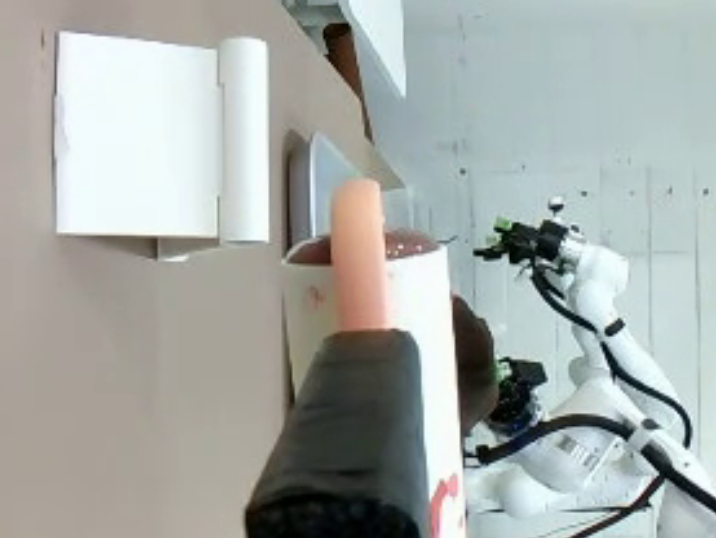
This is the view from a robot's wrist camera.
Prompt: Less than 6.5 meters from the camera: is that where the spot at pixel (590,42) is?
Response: yep

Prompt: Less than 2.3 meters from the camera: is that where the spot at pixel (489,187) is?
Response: nope

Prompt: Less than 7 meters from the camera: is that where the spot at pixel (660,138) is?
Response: yep

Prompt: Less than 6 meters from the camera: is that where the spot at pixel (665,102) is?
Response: yep

